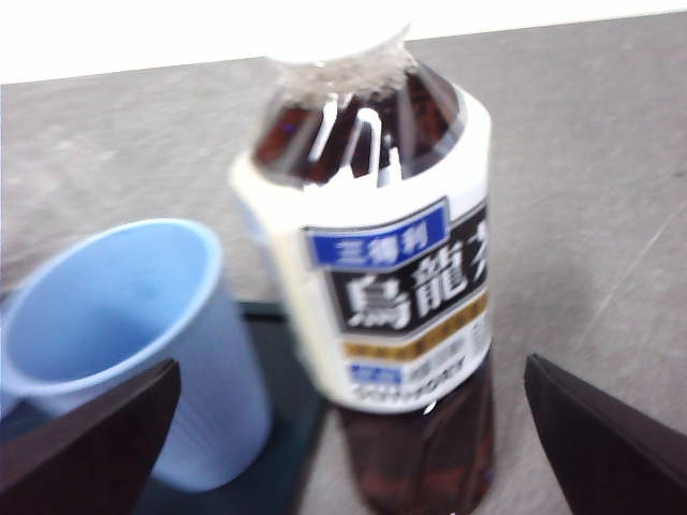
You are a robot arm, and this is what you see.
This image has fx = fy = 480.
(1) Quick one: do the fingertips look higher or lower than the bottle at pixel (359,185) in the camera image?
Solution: lower
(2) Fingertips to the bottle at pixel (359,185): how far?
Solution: about 53 mm
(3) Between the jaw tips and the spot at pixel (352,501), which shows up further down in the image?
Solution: the spot at pixel (352,501)
